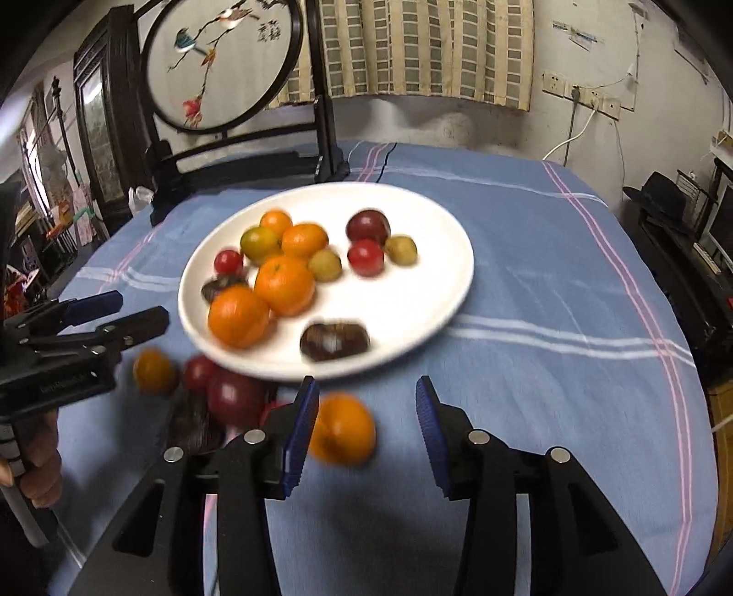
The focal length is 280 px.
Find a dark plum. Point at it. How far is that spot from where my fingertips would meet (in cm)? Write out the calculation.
Where the fingertips would meet: pixel (370, 390), depth ≈ 12.9 cm
Dark plum: pixel (368, 226), depth ≈ 23.5 cm
Forward = object depth − fingertip depth = 23.5 − 12.9 = 10.6 cm
Right of the fingertips ≈ -0.1 cm
Down from the fingertips ≈ -11.0 cm
Distance = √(forward² + right² + down²) = √(10.6² + (-0.1)² + (-11.0)²) = 15.3 cm
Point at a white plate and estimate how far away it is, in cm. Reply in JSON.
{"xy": [426, 216], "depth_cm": 26.5}
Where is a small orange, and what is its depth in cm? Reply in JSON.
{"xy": [154, 370], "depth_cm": 15.6}
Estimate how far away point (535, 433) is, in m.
0.136
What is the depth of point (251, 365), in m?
0.149
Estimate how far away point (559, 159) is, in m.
0.739
